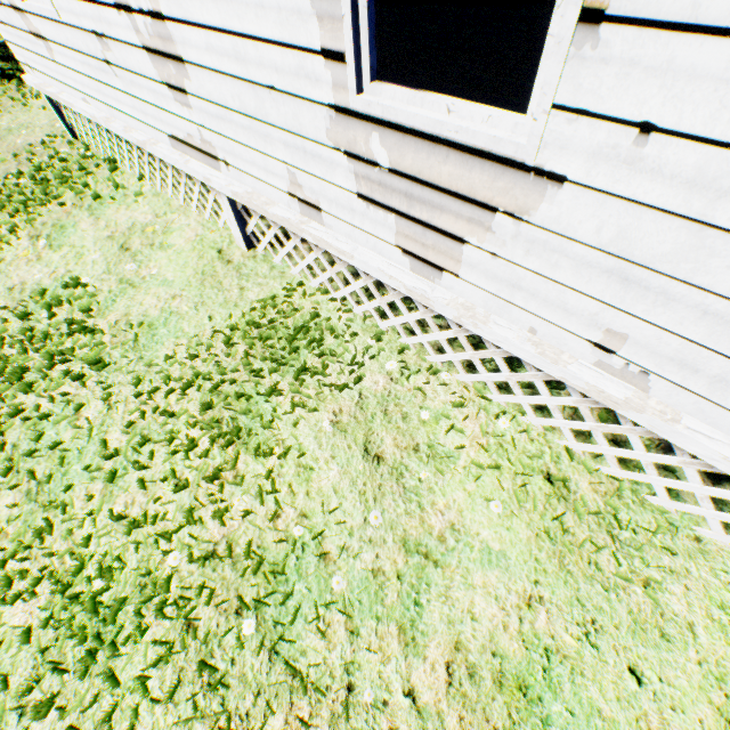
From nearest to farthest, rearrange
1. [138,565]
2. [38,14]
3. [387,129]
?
[387,129] < [138,565] < [38,14]

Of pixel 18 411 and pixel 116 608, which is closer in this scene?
pixel 116 608

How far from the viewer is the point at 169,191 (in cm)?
493

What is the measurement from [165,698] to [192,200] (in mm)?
5224

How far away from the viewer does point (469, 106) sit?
5.25 ft

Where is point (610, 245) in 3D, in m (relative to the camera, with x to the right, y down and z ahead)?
(1.01, -0.49, 1.50)

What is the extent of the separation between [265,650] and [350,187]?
2836mm

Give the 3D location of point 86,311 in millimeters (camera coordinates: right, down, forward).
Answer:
(-2804, -533, 3670)

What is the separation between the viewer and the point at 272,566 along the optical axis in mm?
2330

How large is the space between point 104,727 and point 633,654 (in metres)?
2.87

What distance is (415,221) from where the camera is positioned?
7.06 ft

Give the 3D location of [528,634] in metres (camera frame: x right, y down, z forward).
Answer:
(0.94, 1.55, 2.09)

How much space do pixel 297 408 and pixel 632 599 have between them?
2480mm

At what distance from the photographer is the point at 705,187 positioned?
1194mm

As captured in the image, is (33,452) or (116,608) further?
(33,452)

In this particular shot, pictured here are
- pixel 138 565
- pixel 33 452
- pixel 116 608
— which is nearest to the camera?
pixel 116 608

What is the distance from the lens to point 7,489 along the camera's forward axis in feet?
9.03

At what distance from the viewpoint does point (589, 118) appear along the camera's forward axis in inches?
50.6

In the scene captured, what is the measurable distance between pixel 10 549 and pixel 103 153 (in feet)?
20.1

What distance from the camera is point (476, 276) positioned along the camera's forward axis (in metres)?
2.10

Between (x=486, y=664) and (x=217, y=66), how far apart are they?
4.09m

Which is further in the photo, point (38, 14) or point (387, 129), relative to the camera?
point (38, 14)

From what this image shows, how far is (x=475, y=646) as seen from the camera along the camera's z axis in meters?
2.09
